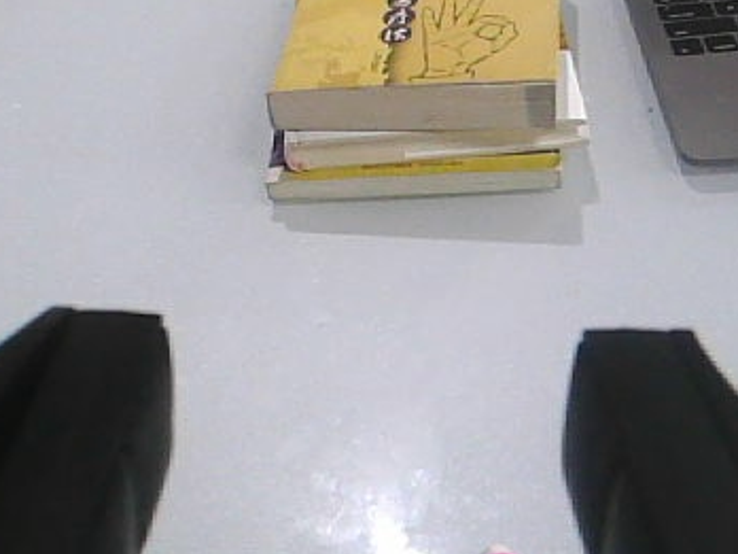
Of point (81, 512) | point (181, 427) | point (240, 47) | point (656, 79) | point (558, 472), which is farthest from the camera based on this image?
point (240, 47)

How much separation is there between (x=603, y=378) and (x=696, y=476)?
1.5 centimetres

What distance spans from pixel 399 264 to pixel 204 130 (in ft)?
0.538

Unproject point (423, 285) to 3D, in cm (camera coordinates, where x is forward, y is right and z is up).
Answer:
(49.8, 2.6, -0.4)

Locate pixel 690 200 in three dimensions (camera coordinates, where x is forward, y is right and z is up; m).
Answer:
(0.518, 0.160, 0.038)

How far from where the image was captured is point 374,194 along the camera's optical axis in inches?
21.31

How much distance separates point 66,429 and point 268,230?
0.444 m

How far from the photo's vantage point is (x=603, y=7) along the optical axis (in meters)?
0.646

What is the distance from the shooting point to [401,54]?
0.521 m

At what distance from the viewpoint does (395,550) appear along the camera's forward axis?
407 mm

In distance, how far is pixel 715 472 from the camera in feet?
0.293

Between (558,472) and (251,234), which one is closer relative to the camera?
(558,472)

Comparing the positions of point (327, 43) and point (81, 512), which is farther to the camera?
point (327, 43)

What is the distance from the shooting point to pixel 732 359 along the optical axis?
0.449 m

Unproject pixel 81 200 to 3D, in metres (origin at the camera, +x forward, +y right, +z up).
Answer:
(0.569, -0.157, 0.042)

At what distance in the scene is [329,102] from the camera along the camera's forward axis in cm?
51.4

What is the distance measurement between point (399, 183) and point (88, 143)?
0.194 meters

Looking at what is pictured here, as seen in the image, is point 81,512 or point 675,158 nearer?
point 81,512

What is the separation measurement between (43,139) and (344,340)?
0.249 metres

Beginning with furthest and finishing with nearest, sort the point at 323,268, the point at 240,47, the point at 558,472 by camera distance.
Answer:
the point at 240,47
the point at 323,268
the point at 558,472

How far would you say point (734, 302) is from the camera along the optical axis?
0.471 meters

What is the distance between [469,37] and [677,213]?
0.445 feet

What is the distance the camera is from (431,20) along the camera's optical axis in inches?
21.20
